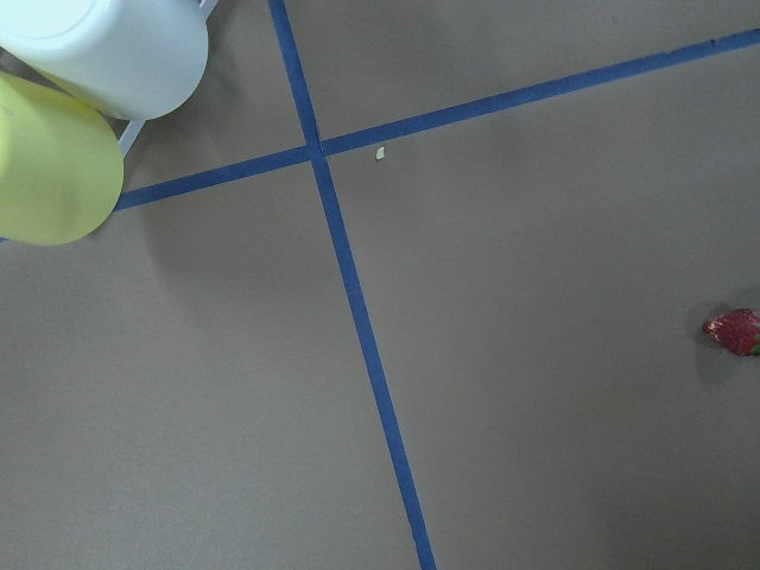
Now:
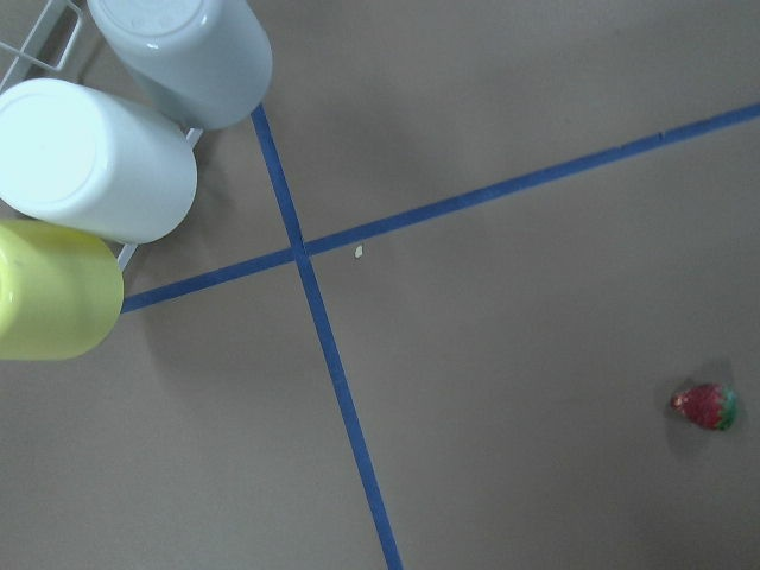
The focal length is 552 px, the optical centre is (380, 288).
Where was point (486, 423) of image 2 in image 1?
[507, 342]
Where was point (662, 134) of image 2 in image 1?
[715, 39]
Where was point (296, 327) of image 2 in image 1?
[309, 233]
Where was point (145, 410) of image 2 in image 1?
[145, 315]
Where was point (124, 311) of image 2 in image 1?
[122, 206]
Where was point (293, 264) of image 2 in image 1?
[308, 164]
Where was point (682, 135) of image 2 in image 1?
[736, 41]
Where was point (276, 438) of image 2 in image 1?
[285, 350]
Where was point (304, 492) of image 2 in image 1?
[313, 407]
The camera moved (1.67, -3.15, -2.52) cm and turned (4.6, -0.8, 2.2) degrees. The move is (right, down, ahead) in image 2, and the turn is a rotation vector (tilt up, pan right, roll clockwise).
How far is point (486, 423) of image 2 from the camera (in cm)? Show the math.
Match in image 1: (507, 342)
Lens distortion: small
Corrected for the turn = (507, 342) rotated by (-4.6, 0.8, -2.2) degrees = (519, 382)
Shift in y = 382 - 423 = -41 px
Pixels from centre = 382 - 288 = 94 px
Depth = (focal length * move down - pixels from centre * move ahead) / shift = (552 * (-3.15) - 94 * (-2.52)) / (-41) = (-1738.8 - (-236.88)) / (-41) = -1501.92 / (-41) = 36.6 cm
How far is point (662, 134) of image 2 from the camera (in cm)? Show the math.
Match in image 1: (715, 39)
Lens distortion: small
Corrected for the turn = (715, 39) rotated by (-4.6, 0.8, -2.2) degrees = (706, 76)
Shift in y = 76 - 134 = -58 px
Pixels from centre = 76 - 288 = -212 px
Depth = (focal length * move down - pixels from centre * move ahead) / shift = (552 * (-3.15) - (-212) * (-2.52)) / (-58) = (-1738.8 - 534.24) / (-58) = -2273.04 / (-58) = 39.2 cm
